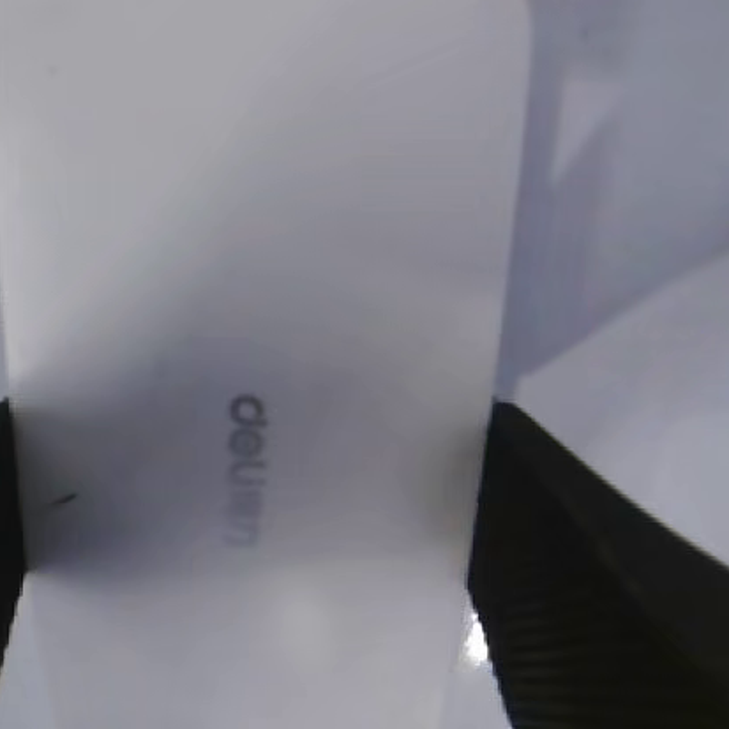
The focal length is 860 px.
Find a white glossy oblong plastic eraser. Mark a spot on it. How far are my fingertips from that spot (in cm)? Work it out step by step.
Where the fingertips would meet: pixel (244, 454), depth ≈ 12.1 cm
White glossy oblong plastic eraser: pixel (258, 101), depth ≈ 9.7 cm
Ahead = object depth − fingertip depth = 9.7 − 12.1 = -2.4 cm
Right of the fingertips ≈ 0.2 cm
Down from the fingertips ≈ -4.5 cm
Distance = √(ahead² + right² + down²) = √((-2.4)² + 0.2² + (-4.5)²) = 5.1 cm
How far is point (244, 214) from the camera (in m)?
0.10
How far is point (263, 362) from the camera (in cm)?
10.6
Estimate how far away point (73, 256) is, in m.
0.10
